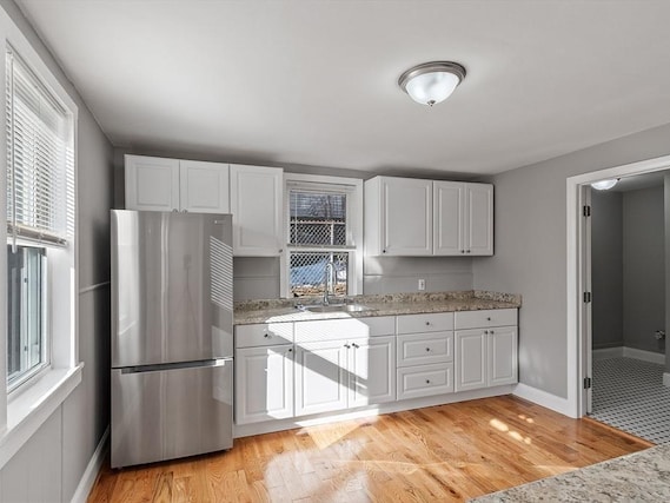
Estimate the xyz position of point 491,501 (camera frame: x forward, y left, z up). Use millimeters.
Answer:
(684, -271, -432)

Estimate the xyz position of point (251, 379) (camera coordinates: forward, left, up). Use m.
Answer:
(3.03, 0.64, -0.98)

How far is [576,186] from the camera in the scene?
338 centimetres

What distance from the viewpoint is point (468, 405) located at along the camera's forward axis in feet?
12.2

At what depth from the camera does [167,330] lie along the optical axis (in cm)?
267

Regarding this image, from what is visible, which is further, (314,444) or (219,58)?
(314,444)

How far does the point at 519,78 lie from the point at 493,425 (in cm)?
265

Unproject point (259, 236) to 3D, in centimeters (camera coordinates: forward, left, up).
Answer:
(343, 65, 13)

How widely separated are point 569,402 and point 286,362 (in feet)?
8.10

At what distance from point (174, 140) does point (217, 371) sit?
1786 mm

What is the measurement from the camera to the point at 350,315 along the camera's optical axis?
3.37 m

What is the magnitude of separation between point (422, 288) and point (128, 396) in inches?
116

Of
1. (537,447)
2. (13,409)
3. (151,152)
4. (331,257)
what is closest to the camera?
(13,409)

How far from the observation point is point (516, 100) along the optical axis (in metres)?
2.33

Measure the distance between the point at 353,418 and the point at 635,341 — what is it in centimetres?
449

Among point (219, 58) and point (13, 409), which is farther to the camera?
point (219, 58)

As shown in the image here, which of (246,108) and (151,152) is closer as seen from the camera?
(246,108)

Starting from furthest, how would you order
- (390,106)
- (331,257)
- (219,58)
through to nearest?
(331,257) > (390,106) > (219,58)

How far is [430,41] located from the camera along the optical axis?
170cm

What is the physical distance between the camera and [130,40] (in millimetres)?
1689

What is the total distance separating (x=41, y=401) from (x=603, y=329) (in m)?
6.27

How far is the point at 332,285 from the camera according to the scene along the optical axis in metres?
4.06

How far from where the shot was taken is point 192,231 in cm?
274
